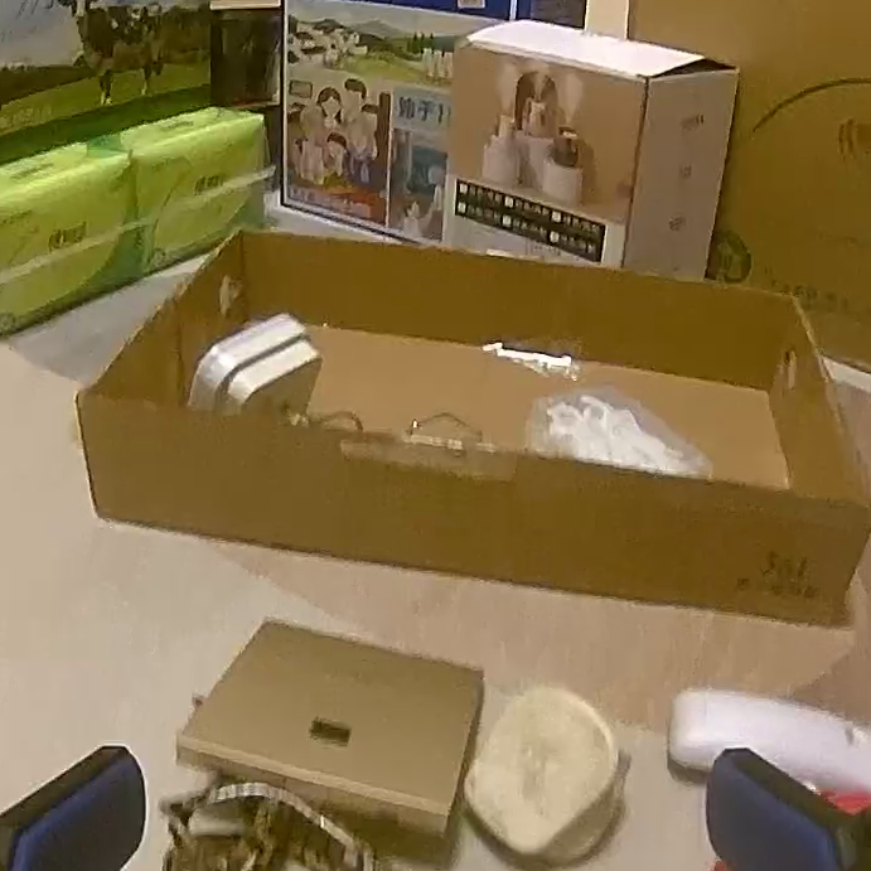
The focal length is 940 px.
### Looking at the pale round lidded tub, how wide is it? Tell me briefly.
Probably around 53 mm.

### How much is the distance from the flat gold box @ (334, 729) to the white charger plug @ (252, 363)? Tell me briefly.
It comes to 189 mm.

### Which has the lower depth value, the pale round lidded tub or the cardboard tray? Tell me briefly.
The pale round lidded tub, it seems.

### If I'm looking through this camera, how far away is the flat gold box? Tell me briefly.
Around 293 mm.

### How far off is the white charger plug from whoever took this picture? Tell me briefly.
Approximately 413 mm.

